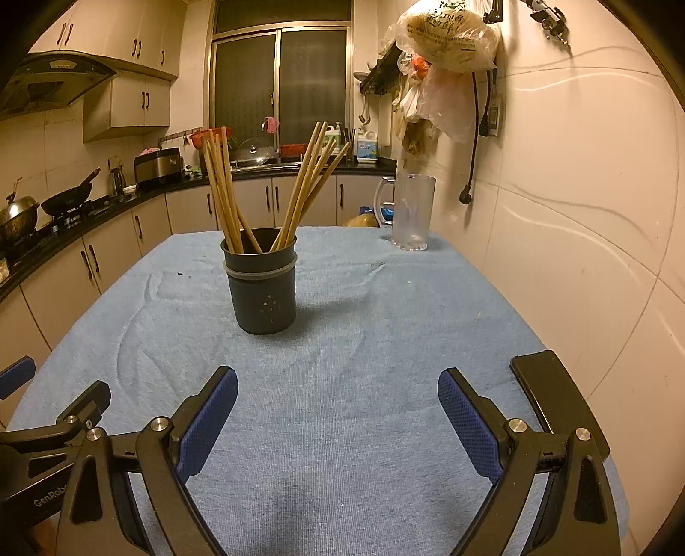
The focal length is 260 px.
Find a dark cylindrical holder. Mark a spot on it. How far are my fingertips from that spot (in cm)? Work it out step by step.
Where the fingertips would meet: pixel (340, 368), depth ≈ 12.9 cm
Dark cylindrical holder: pixel (260, 279), depth ≈ 26.3 cm
Ahead = object depth − fingertip depth = 26.3 − 12.9 = 13.4 cm
Right of the fingertips ≈ -8.1 cm
Down from the fingertips ≈ -5.4 cm
Distance = √(ahead² + right² + down²) = √(13.4² + (-8.1)² + (-5.4)²) = 16.6 cm
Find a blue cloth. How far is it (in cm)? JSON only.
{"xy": [338, 452], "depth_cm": 18.4}
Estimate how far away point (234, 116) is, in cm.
153.2
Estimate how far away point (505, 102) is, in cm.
41.9
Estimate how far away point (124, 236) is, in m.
0.996
